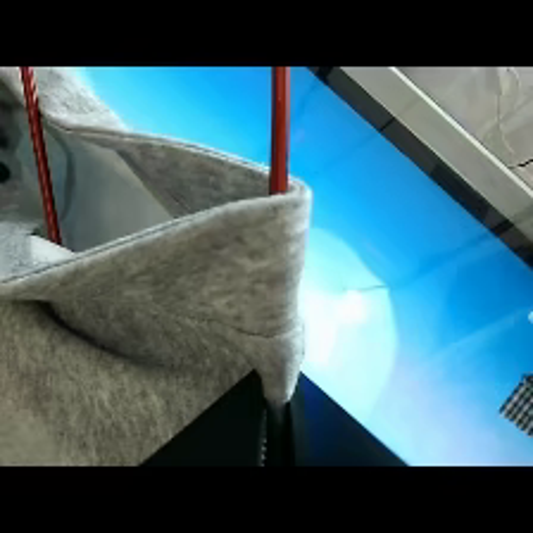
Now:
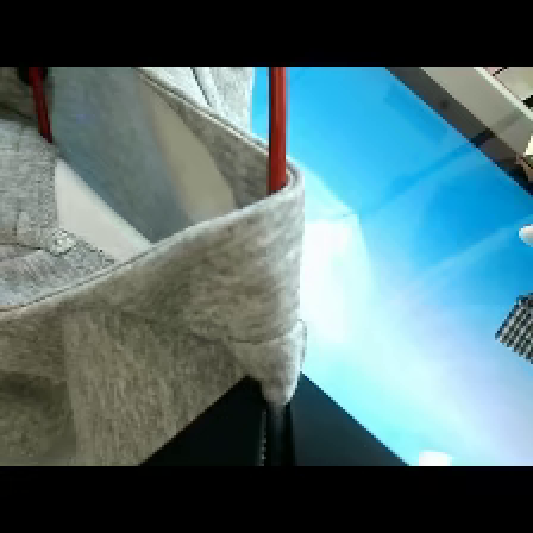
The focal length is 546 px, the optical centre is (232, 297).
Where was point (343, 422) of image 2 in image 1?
on the gripper
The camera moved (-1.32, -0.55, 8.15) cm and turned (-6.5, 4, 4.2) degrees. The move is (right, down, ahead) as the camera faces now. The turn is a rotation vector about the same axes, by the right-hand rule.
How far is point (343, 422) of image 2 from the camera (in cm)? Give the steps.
Match in image 1: it moves with the camera, so can't triangulate
Depth by eye ≈ 12.1 cm
